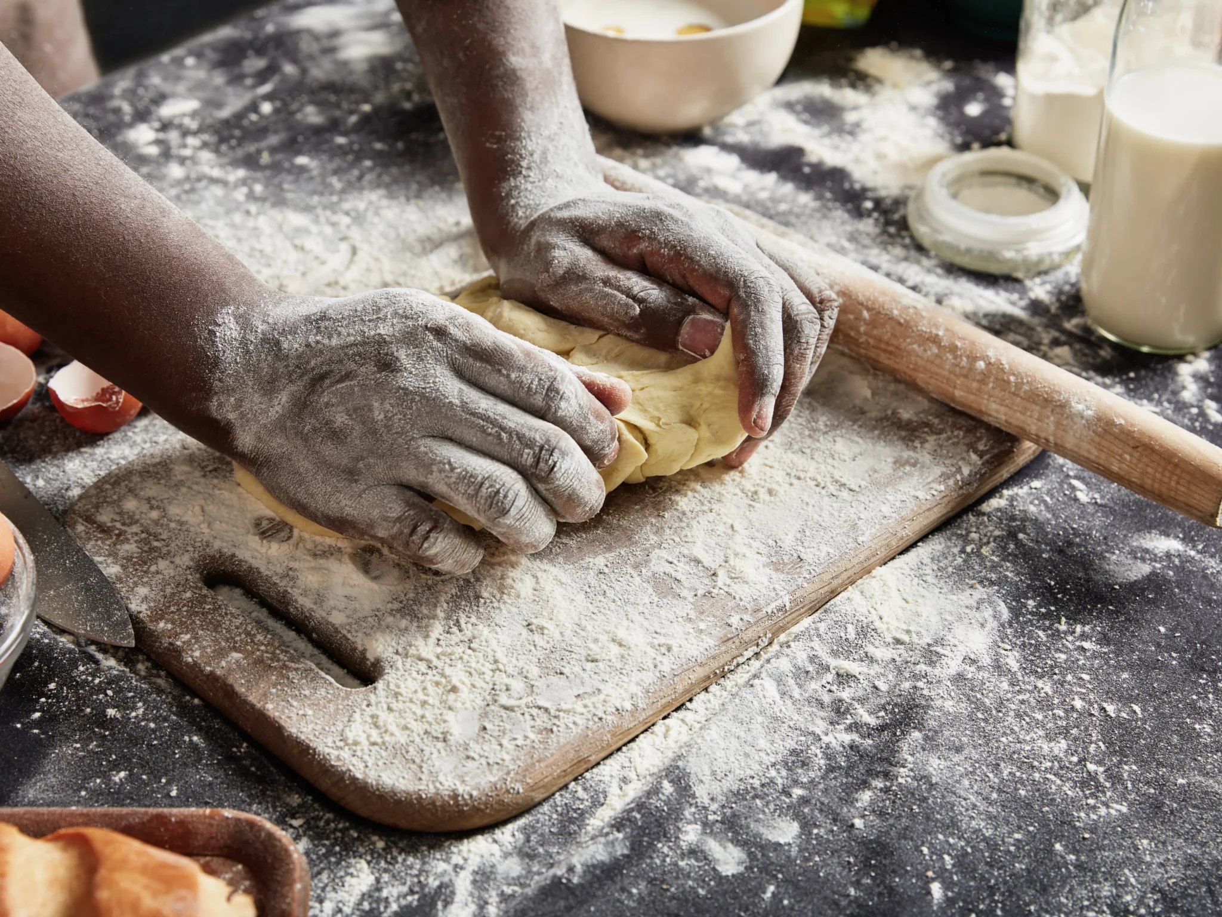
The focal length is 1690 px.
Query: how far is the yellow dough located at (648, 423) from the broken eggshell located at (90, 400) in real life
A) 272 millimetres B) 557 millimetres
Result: A) 272 millimetres
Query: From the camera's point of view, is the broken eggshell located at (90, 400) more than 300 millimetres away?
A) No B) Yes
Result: B) Yes
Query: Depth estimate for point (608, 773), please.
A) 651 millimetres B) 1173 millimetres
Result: A) 651 millimetres
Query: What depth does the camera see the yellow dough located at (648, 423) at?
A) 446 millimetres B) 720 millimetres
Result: B) 720 millimetres
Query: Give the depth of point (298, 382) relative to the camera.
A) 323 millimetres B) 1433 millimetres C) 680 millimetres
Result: C) 680 millimetres
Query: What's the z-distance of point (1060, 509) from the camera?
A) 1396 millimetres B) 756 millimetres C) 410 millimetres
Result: B) 756 millimetres
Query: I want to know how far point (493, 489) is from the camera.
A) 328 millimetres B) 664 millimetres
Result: B) 664 millimetres
